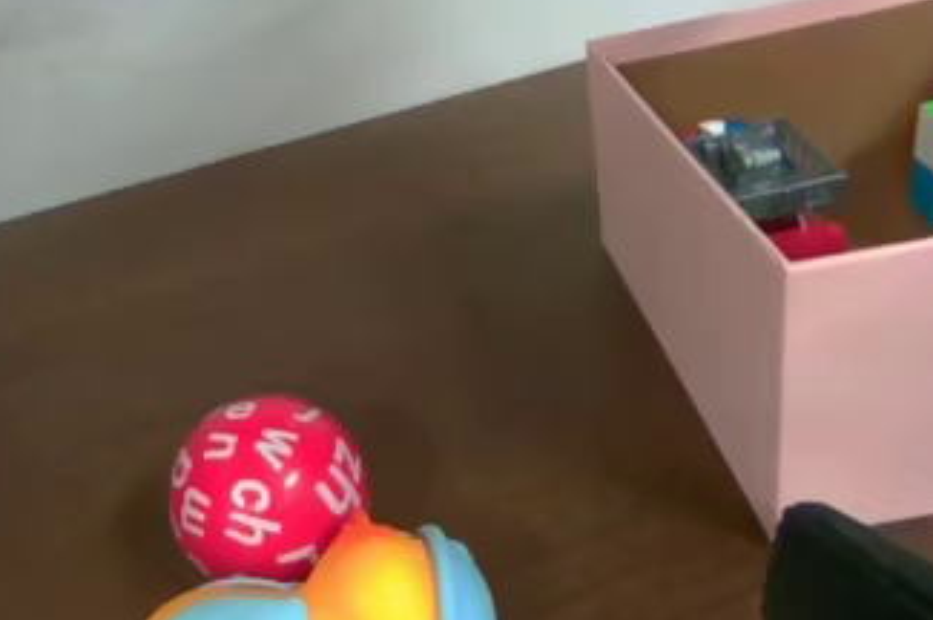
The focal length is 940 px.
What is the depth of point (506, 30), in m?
0.640
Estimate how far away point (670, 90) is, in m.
0.389
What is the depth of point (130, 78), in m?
0.608
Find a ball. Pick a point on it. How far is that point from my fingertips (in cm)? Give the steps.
Where the fingertips would meet: at (324, 559), depth ~ 9.5 cm
Ball: at (268, 486), depth ~ 28.7 cm
Ahead = object depth - fingertip depth = 28.7 - 9.5 = 19.2 cm
Right of the fingertips ~ -1.9 cm
Down from the fingertips ~ 4.5 cm
Total distance = sqrt(ahead**2 + right**2 + down**2) = sqrt(19.2**2 + (-1.9)**2 + 4.5**2) = 19.8 cm
